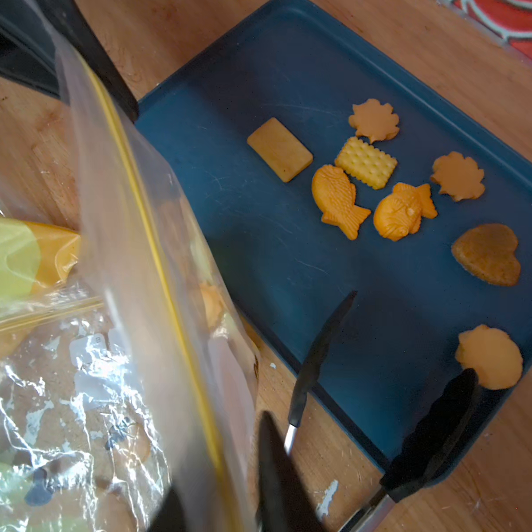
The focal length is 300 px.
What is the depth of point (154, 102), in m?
0.30
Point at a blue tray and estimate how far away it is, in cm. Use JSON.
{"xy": [290, 67], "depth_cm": 31.1}
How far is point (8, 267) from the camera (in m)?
0.24
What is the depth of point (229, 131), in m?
0.29
